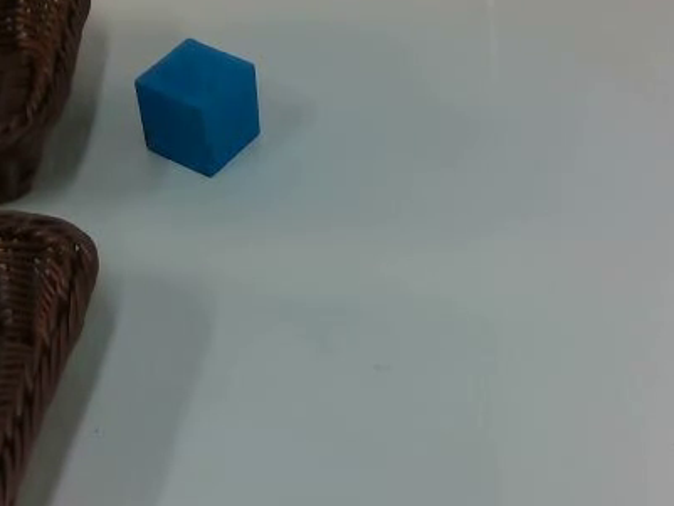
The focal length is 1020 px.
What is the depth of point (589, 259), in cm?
52.9
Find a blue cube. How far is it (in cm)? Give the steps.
Pixel: (199, 94)
Opposite edges: (138, 79), (258, 132)
Size in the image = √((258 - 138)² + (132 - 79)²) = 131 px
True size ≈ 7.7 cm
Depth = focal length · true size / size in the image = 1020 · 7.7 / 131 = 60.0 cm
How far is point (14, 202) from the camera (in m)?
0.580
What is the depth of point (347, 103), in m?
0.625
